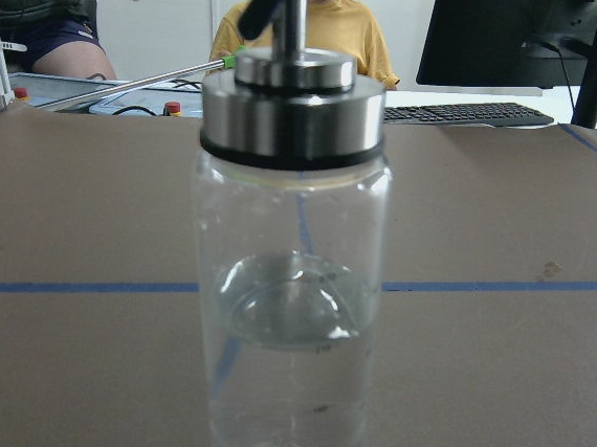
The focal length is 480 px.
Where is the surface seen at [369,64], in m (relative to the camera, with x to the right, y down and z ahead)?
(0.218, -0.490, 1.481)

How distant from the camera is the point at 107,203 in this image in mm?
431

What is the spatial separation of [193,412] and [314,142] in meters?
0.167

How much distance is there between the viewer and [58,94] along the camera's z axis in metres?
1.021

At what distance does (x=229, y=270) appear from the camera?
140 mm

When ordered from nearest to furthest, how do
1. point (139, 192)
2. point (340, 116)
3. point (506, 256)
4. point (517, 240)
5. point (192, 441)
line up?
point (340, 116) < point (192, 441) < point (506, 256) < point (517, 240) < point (139, 192)

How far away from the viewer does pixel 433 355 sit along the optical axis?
0.276 meters

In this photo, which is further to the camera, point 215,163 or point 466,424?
point 466,424

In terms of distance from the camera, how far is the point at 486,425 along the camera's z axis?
23.5 cm

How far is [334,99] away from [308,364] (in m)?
0.078

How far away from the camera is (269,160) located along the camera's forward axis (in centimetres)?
12.4

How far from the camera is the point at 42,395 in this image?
0.241 m

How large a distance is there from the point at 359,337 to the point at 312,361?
0.058 feet

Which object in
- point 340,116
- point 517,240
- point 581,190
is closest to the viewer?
point 340,116

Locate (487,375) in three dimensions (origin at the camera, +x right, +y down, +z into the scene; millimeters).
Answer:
(104, 84, 265)

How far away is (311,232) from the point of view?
0.441 ft

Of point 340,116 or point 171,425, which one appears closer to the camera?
point 340,116

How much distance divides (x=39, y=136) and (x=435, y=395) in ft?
1.737

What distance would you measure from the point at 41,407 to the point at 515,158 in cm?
55.4

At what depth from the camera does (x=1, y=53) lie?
2.013 feet

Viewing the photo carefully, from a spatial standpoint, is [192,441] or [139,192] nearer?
[192,441]

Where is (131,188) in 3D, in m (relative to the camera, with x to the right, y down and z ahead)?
(-0.157, -0.033, 0.460)

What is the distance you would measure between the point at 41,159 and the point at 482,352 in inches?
18.21
